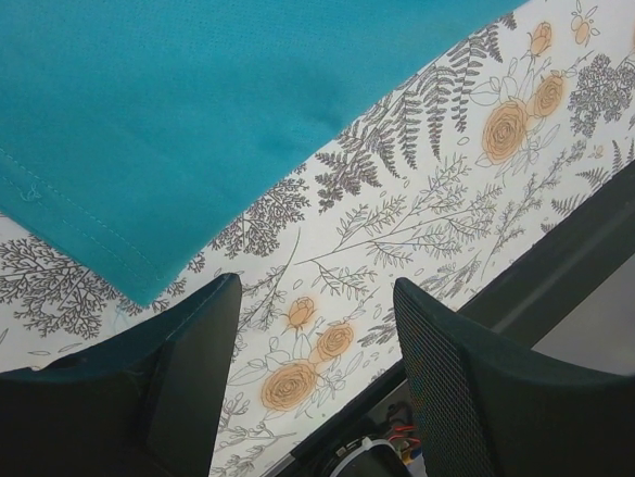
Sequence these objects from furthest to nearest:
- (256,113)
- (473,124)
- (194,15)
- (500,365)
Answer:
(473,124), (256,113), (194,15), (500,365)

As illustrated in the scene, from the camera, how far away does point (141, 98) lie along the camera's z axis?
16.6 cm

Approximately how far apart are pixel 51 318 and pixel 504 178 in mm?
279

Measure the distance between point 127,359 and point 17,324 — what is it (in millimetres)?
142

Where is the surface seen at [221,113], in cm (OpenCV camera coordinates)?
(-4.1, -5.4, 18.2)

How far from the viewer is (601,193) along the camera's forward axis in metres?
0.360

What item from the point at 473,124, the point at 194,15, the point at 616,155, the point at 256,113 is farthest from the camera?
the point at 616,155

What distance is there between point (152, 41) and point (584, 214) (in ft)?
1.174

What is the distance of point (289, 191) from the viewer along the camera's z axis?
0.714 feet

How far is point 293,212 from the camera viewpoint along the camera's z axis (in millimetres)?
224

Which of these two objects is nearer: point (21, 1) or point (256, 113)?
point (21, 1)

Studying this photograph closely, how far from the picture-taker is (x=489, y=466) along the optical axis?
68 mm

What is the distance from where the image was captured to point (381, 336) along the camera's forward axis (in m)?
0.299

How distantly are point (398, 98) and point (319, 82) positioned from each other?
0.053 metres

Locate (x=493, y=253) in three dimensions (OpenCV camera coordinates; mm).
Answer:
(133, 11, 321)

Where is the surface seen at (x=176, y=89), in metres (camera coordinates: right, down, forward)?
(-0.057, -0.060, 0.170)

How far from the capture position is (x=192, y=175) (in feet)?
0.617

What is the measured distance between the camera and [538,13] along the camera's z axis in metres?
0.246

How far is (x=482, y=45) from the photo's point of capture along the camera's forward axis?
236mm

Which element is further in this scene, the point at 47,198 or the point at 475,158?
the point at 475,158

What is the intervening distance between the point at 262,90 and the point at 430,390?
14.1cm

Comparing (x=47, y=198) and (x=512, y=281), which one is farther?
(x=512, y=281)

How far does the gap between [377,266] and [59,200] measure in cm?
17.6
